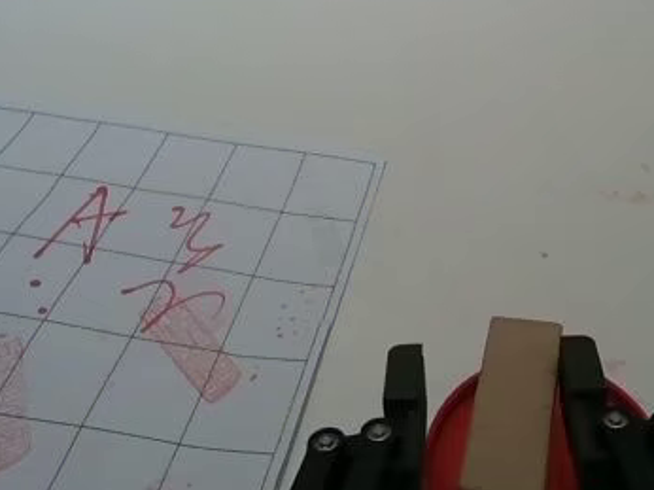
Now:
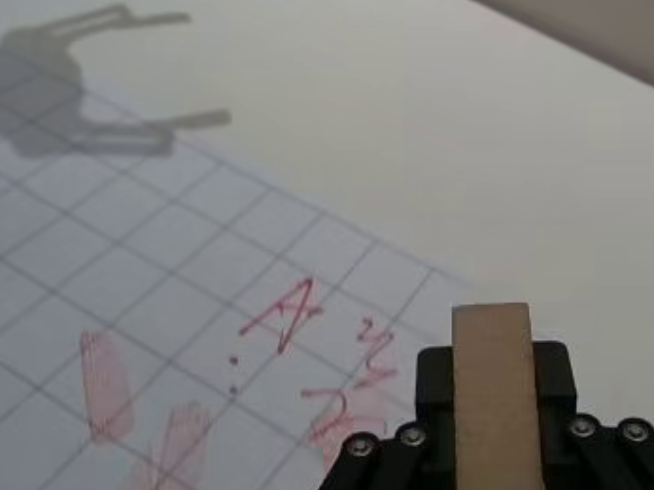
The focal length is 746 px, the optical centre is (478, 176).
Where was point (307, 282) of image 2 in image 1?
[100, 191]
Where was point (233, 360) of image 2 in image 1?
[34, 283]
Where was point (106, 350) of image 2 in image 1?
out of view
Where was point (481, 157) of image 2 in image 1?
[260, 35]
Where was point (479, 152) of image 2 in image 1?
[256, 30]
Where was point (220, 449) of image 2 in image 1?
[42, 369]
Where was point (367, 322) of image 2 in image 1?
[178, 209]
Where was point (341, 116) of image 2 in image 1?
[97, 30]
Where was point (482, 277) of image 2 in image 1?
[289, 139]
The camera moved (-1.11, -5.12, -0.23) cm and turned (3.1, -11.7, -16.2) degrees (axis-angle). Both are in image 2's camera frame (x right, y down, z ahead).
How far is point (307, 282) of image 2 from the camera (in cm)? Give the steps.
Same point in image 1: (100, 191)
Lens distortion: small
Without the rotation = (100, 191) rotated by (-3.1, 11.7, 16.2) degrees = (279, 151)
Shift in y = 151 − 282 = -131 px
Pixels from centre = 151 − 176 = -25 px
Depth = (focal length × move down − pixels from centre × move ahead) ÷ shift = (746 × (-5.12) − (-25) × (-0.23)) ÷ (-131) = (-3819.52 − 5.75) ÷ (-131) = -3825.27 ÷ (-131) = 29.2 cm
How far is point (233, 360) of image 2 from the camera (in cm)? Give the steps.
Same point in image 1: (34, 283)
Lens distortion: small
Without the rotation = (34, 283) rotated by (-3.1, 11.7, 16.2) degrees = (201, 215)
Shift in y = 215 − 360 = -145 px
Pixels from centre = 215 − 176 = 39 px
Depth = (focal length × move down − pixels from centre × move ahead) ÷ shift = (746 × (-5.12) − 39 × (-0.23)) ÷ (-145) = (-3819.52 − (-8.97)) ÷ (-145) = -3810.55 ÷ (-145) = 26.3 cm
